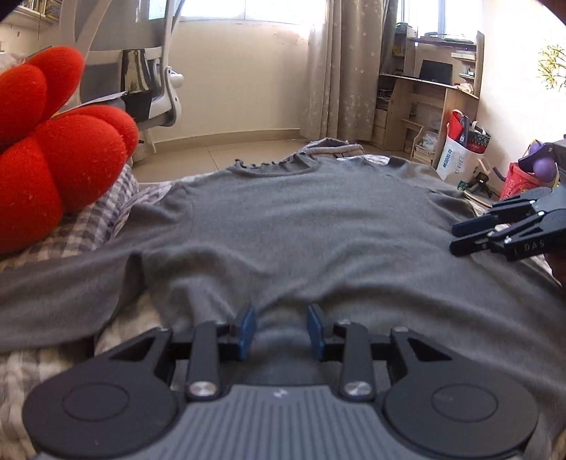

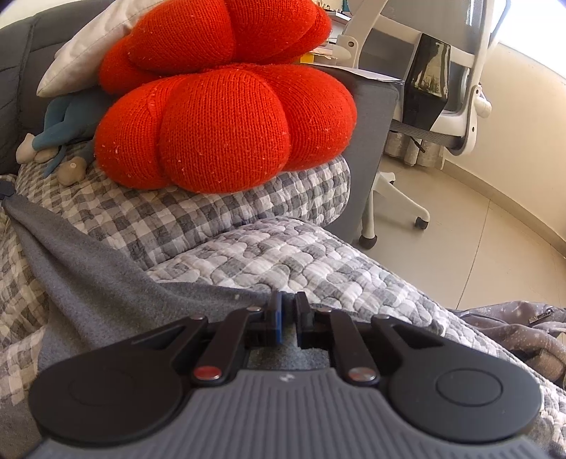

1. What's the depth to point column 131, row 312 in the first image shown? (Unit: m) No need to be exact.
0.18 m
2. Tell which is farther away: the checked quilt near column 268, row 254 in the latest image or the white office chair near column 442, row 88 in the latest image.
the white office chair
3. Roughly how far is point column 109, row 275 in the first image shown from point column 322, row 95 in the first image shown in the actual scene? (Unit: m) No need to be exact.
2.10 m
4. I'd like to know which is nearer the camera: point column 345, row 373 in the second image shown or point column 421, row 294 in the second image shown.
point column 345, row 373 in the second image shown
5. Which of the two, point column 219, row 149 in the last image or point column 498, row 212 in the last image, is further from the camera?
point column 498, row 212 in the last image
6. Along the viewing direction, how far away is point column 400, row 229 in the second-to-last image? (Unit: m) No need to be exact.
0.26 m
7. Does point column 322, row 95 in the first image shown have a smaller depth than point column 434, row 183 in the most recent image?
no
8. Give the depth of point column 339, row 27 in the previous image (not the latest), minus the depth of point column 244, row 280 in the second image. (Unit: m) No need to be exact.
1.25 m
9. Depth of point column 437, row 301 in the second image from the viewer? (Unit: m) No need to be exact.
0.70 m
